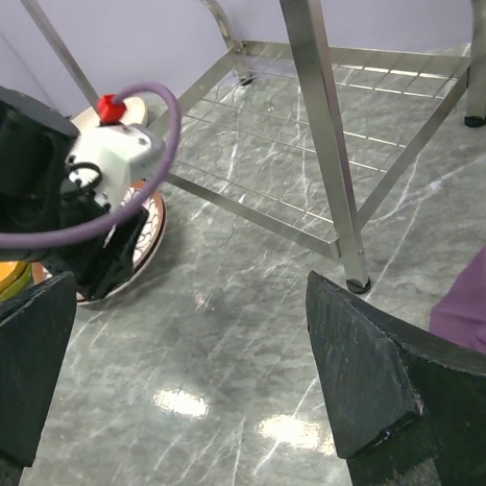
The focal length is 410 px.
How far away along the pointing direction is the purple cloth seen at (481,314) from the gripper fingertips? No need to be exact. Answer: 8 centimetres.
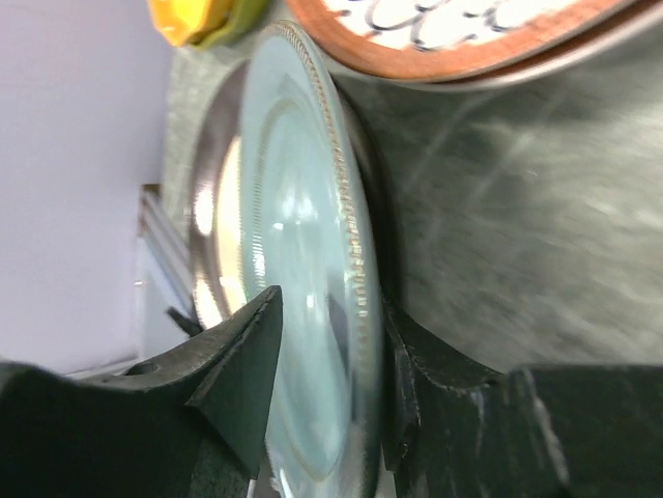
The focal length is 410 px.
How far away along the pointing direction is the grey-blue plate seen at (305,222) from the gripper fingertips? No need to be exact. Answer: 6 centimetres.
